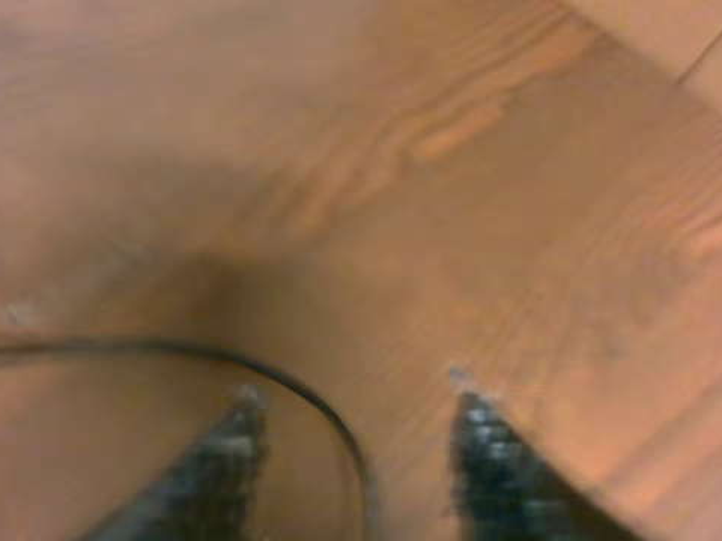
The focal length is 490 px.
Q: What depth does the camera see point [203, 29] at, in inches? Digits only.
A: 15.4
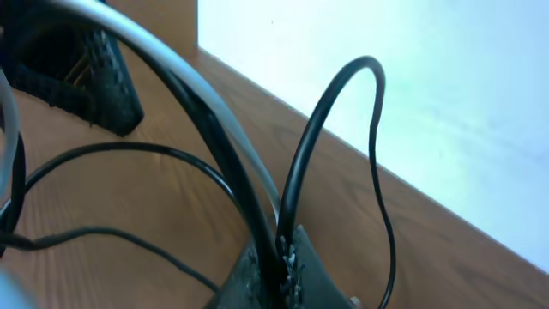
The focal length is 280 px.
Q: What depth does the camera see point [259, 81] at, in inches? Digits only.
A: 29.1
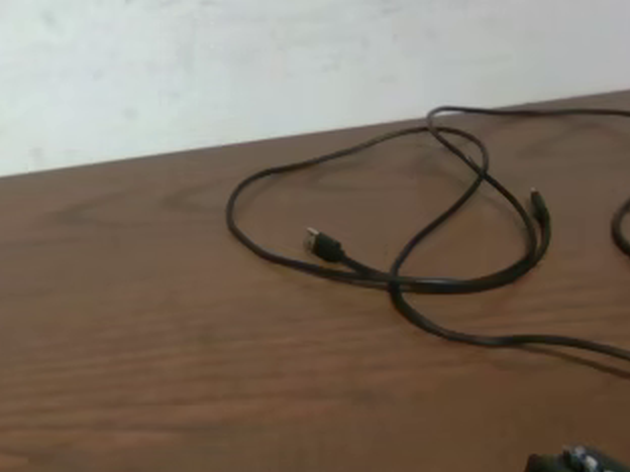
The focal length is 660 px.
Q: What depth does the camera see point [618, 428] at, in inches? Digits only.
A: 12.7
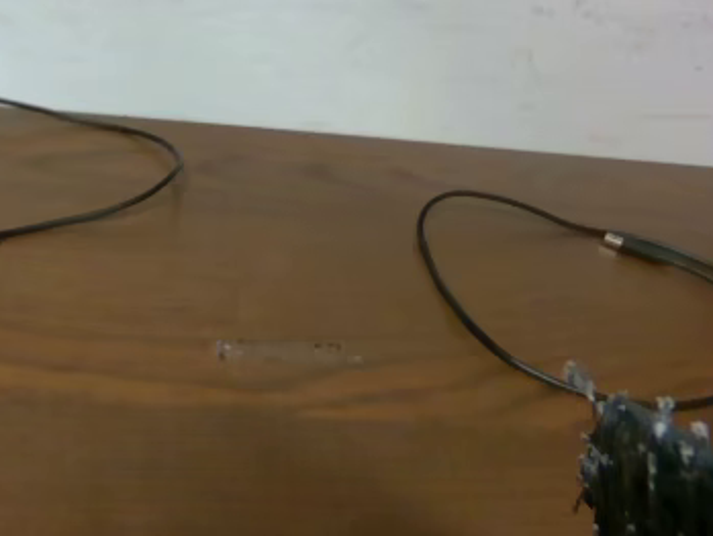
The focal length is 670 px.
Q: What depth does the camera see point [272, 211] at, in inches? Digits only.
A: 19.1
